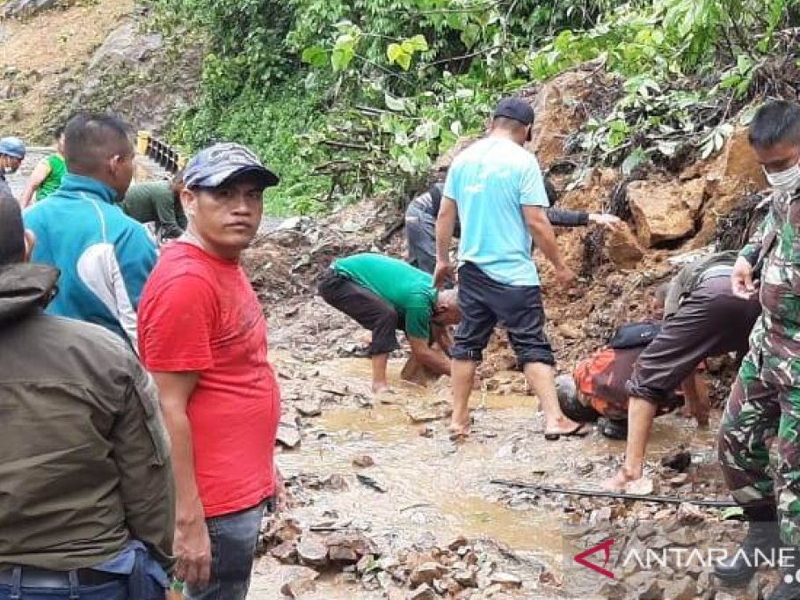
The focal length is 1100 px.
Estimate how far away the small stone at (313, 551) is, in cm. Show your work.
Endpoints: (312, 532), (312, 566)
Actual size ≈ 14.3 cm
Size in the image = 566 - 532 = 34 px
Depth = focal length * actual size / size in the image = 1100 * 14.3 / 34 = 462.6 cm
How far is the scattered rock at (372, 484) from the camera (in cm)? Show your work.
Endpoints: (355, 474), (386, 491)
Actual size ≈ 17.8 cm
Size in the image = sqrt((386 - 355)^2 + (491 - 474)^2) = 35 px
Depth = focal length * actual size / size in the image = 1100 * 17.8 / 35 = 559.4 cm
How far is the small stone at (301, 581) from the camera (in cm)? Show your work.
Endpoints: (280, 593), (318, 573)
Actual size ≈ 17.2 cm
Size in the image = sqrt((318 - 280)^2 + (593 - 573)^2) = 43 px
Depth = focal length * actual size / size in the image = 1100 * 17.2 / 43 = 440.0 cm
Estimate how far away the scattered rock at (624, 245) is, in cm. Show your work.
Endpoints: (623, 222), (623, 269)
Actual size ≈ 32.2 cm
Size in the image = 269 - 222 = 47 px
Depth = focal length * actual size / size in the image = 1100 * 32.2 / 47 = 753.6 cm
